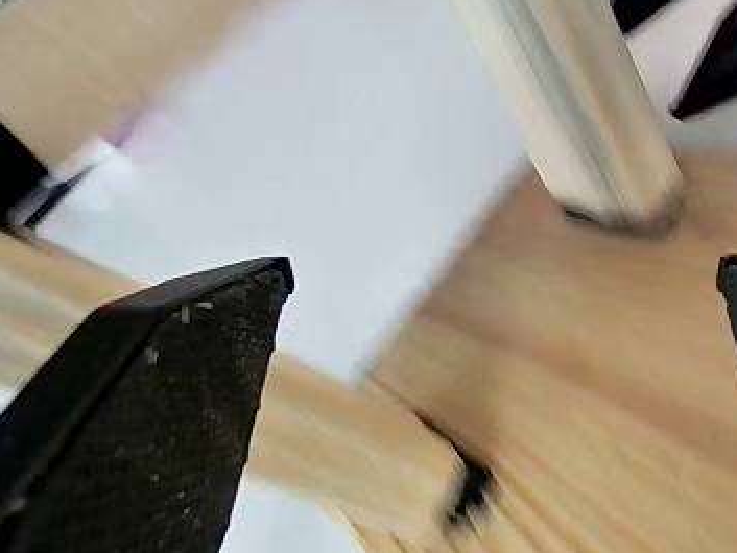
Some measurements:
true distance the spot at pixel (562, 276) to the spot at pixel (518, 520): 2.6 inches
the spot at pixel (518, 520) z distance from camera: 5.4 inches
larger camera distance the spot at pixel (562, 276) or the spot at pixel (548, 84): the spot at pixel (562, 276)
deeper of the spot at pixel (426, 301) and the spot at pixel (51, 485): the spot at pixel (426, 301)
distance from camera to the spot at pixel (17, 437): 2.4 inches
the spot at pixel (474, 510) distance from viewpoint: 5.8 inches
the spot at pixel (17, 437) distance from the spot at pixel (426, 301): 5.9 inches
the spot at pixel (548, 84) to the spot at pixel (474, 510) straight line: 4.0 inches
